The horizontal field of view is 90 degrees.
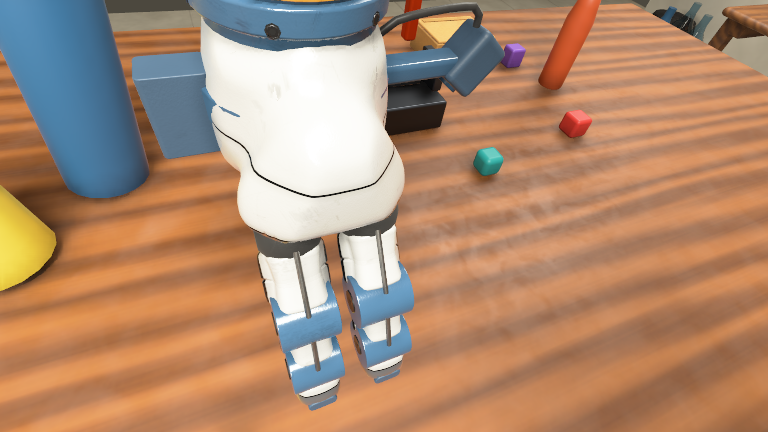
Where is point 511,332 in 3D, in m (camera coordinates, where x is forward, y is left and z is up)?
(0.391, -0.130, -0.119)

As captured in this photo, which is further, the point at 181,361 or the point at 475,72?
the point at 181,361

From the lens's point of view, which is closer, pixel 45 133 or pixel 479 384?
pixel 479 384

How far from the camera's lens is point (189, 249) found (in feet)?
1.346

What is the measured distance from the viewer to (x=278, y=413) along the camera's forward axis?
1.043ft

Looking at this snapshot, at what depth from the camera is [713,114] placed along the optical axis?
2.437ft

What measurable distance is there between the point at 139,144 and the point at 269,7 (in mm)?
427

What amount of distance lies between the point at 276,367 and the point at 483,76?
0.973 ft

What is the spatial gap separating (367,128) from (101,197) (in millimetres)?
450

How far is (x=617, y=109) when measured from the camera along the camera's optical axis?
0.712 m

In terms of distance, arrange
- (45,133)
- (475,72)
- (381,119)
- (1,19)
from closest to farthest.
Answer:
(381,119), (475,72), (1,19), (45,133)

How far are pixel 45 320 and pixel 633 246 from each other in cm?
64.1

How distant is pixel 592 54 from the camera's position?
86.0cm

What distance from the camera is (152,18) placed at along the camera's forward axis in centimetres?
264.9

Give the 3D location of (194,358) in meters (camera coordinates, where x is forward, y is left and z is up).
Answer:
(0.338, 0.167, -0.126)

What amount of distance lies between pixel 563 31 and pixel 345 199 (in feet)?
2.337

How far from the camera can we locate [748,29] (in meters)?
1.795

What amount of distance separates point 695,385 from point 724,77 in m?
0.821

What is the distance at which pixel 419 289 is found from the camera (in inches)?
16.18

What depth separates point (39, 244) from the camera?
0.363 metres

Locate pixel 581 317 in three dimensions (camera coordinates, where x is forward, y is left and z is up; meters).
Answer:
(0.412, -0.212, -0.109)

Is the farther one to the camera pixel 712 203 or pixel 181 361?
pixel 712 203

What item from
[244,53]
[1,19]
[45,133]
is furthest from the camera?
[45,133]
